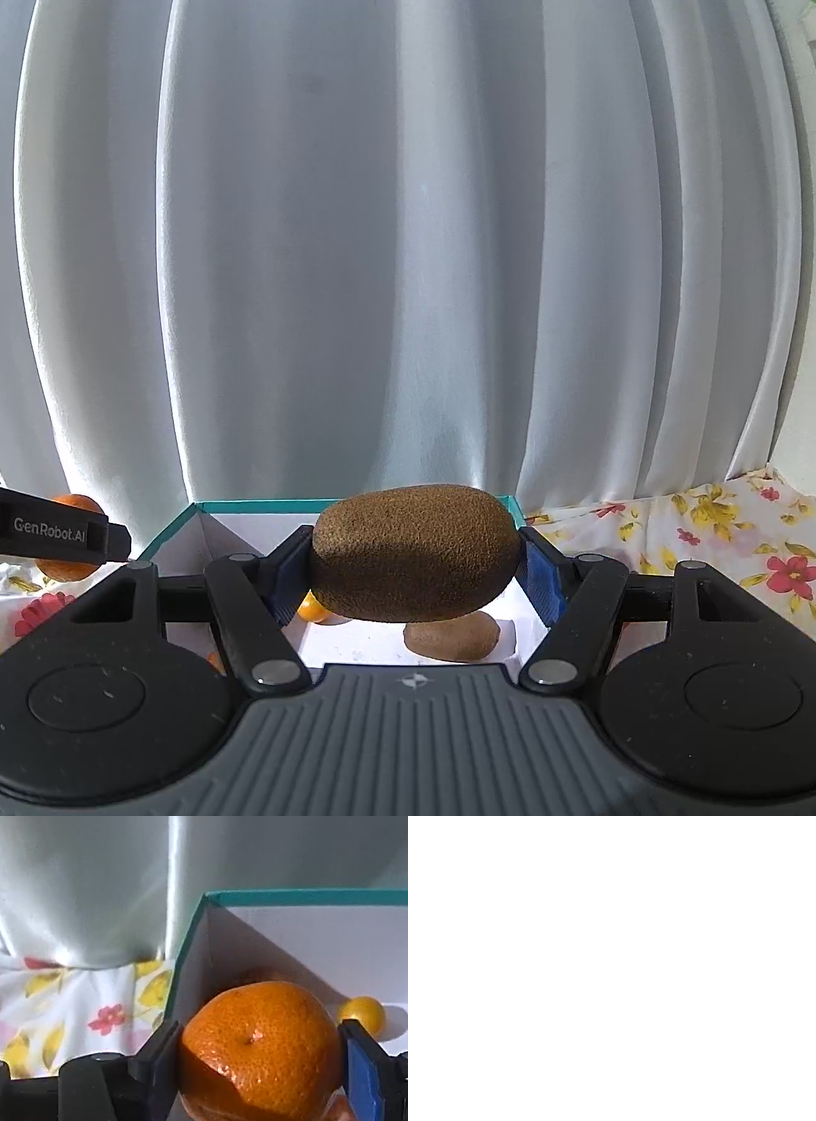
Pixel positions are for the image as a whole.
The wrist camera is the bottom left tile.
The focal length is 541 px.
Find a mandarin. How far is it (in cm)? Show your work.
Location: (257, 1057)
Edges: (179, 1062), (340, 1062)
Size in the image = 340 - 179 = 161 px
True size: about 3.9 cm
Distance from the camera = focal length * true size / size in the image = 541 * 3.9 / 161 = 13.1 cm
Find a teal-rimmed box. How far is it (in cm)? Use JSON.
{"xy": [401, 898], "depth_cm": 34.4}
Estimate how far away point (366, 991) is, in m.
0.40
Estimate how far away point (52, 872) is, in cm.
37.0
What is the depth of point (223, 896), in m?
0.35
